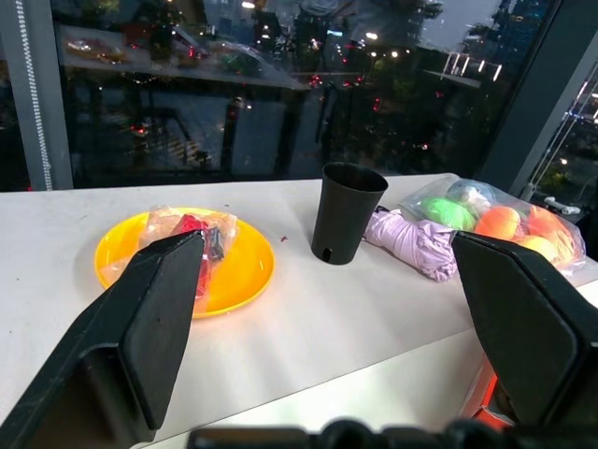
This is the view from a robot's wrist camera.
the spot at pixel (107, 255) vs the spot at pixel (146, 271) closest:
spot at pixel (146, 271)
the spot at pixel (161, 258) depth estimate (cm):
7.6
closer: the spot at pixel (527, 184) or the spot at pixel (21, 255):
spot at pixel (21, 255)
